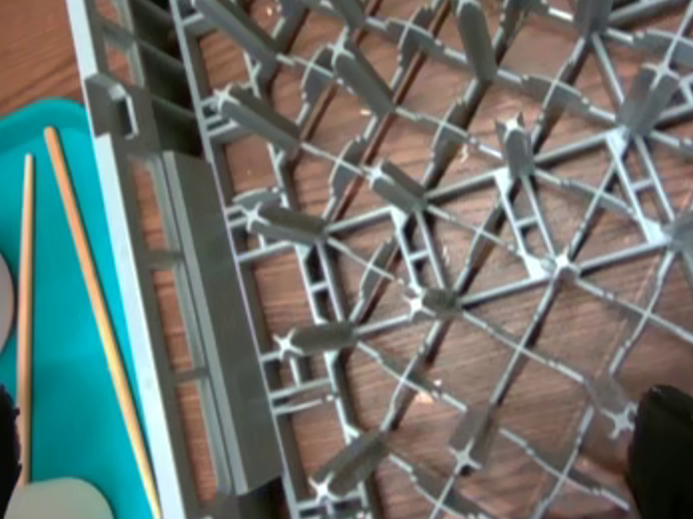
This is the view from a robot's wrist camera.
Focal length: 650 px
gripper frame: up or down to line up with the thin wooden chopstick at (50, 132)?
down
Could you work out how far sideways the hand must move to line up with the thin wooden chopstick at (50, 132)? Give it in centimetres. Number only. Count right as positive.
-17.2
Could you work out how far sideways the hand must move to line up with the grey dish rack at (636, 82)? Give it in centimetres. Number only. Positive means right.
11.2
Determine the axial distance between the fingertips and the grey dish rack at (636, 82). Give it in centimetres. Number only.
15.4
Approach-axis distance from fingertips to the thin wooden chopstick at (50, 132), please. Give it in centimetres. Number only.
30.9
